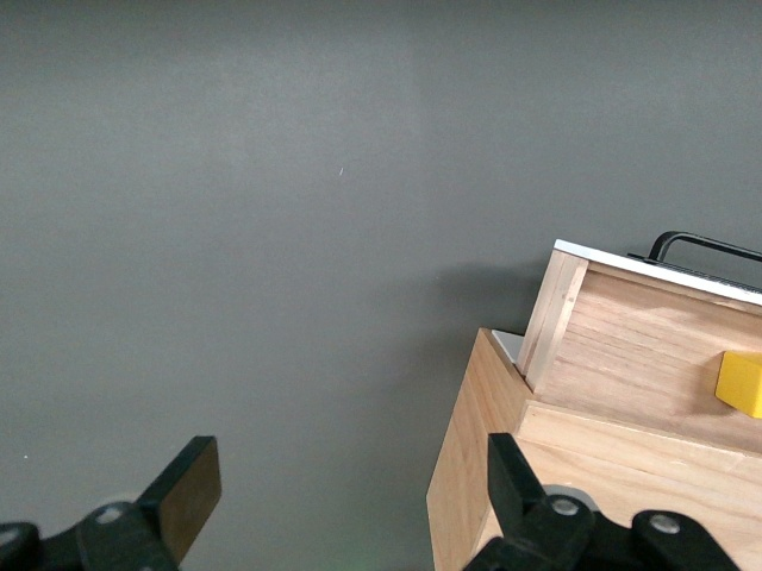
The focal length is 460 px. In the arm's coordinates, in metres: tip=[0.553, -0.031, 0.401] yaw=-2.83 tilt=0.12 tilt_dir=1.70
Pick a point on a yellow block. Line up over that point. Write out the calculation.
Yellow block: pixel (739, 386)
Where the gripper would land: (383, 273)
Gap right in the image ≈ 0.341 m
Gap up in the image ≈ -0.089 m
Image right, in the arm's axes = (cos(yaw), sin(yaw)) = (cos(-2.83), sin(-2.83)) = (-0.952, -0.307)
Image up, in the arm's axes = (-sin(yaw), cos(yaw)) = (0.307, -0.952)
Move = gap right * image right + gap up * image up = 0.341 * (-0.952, -0.307) + (-0.089) * (0.307, -0.952) = (-0.352, -0.020) m
Goal = tip + move = (0.553, -0.031) + (-0.352, -0.020) = (0.201, -0.051) m
Length of the move = sqrt((-0.352)^2 + (-0.020)^2) = 0.353 m
Already lined up (within 0.02 m)? 0.353 >= 0.02, so no
